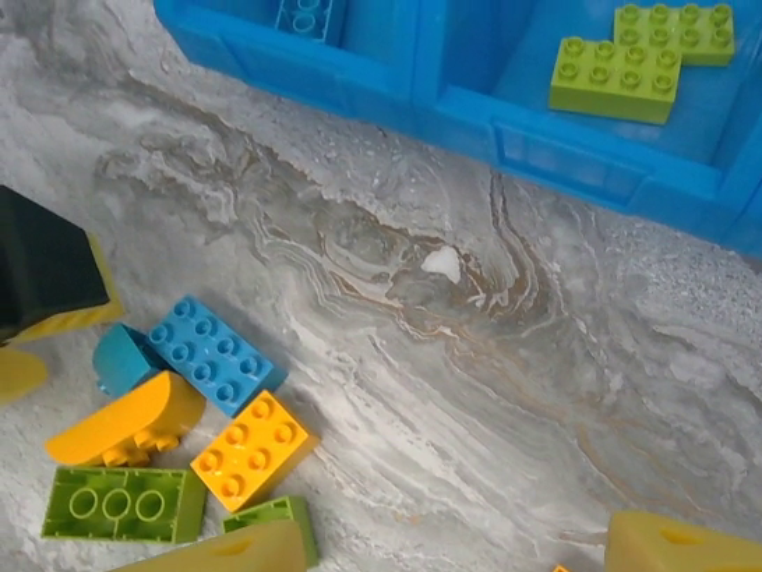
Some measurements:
Question: Answer right or left: which side of the orange brick @ (x=265, y=442) is the gripper on in the image?
Answer: right

Question: Imagine sliding the orange brick @ (x=265, y=442) to where the green brick @ (x=98, y=502) is: how far left/right, up/down and forward/back does it go, by the camera's axes?
Answer: 0.075 meters left, then 0.027 meters down, then 0.002 meters back

Question: camera fixed. does the blue brick @ (x=193, y=341) move left or right to get centred horizontally?
Answer: right

Question: When the orange brick @ (x=265, y=442) is moved to the blue brick @ (x=193, y=341), is the motion up or down in the image?
Answer: up

